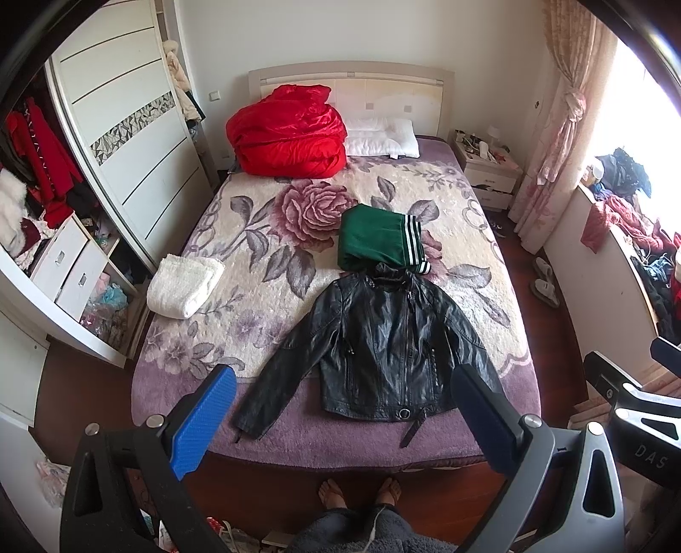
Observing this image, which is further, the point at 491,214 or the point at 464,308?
the point at 491,214

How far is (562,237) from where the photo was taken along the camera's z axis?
141.0 cm

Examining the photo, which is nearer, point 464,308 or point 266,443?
point 266,443

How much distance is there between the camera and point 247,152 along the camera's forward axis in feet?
4.12

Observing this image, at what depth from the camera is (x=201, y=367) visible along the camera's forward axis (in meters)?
0.76

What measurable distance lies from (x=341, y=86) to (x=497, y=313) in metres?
1.77

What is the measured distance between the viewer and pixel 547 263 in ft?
5.36

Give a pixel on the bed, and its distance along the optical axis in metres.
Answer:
(298, 437), 0.677 metres

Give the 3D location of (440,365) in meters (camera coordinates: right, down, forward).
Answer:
(0.318, 0.251, 0.783)

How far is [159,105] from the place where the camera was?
3.810 feet

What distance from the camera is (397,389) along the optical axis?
73.5cm

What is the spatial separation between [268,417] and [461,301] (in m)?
0.79

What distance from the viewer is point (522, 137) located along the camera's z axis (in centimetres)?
162.9

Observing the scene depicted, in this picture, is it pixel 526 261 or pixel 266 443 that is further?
pixel 526 261

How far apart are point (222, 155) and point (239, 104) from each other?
556 mm

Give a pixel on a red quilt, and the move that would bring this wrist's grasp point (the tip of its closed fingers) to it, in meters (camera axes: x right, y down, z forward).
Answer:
(289, 131), offset (-0.285, -0.874, 1.062)

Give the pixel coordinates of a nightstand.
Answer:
(485, 165)

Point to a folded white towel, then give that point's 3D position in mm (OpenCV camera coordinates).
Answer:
(185,287), at (-611, -5, 884)

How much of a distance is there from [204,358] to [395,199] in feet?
3.71

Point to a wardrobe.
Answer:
(123, 141)

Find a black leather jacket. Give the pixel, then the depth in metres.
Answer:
[382, 340], 0.821 metres

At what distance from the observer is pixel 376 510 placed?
75.8cm

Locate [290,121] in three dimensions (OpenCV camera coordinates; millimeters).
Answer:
(-286, -913, 1193)
